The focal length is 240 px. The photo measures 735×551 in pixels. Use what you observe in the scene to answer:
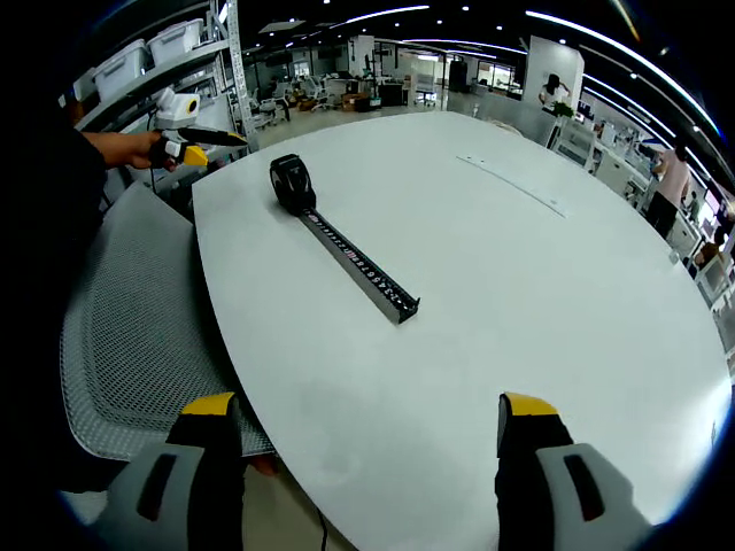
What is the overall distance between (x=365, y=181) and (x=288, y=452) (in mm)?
424

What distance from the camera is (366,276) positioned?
26.1 cm

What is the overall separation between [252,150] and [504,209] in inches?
43.20

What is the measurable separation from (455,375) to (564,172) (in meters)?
0.787

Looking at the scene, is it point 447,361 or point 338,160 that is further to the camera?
point 338,160

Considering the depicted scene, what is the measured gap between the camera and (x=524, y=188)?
0.424m

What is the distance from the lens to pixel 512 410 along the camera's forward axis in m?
0.081

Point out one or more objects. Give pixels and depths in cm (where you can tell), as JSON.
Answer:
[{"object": "mesh chair seat", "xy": [139, 333]}, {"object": "case", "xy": [293, 183], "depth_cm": 31.9}]

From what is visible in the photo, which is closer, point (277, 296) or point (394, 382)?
point (394, 382)

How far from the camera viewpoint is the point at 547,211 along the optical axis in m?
0.372

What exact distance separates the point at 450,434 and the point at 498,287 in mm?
176

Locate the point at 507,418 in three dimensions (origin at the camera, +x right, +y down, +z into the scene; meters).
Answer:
(0.058, 0.057, 0.080)

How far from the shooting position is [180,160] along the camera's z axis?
0.252 m

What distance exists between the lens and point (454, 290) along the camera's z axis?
0.260 metres

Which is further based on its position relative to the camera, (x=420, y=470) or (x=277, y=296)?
(x=277, y=296)

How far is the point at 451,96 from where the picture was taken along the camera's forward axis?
13.425 feet

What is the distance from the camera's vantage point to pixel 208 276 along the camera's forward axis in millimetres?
284

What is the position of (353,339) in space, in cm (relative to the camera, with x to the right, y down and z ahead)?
(-1.7, 5.2, 22.8)
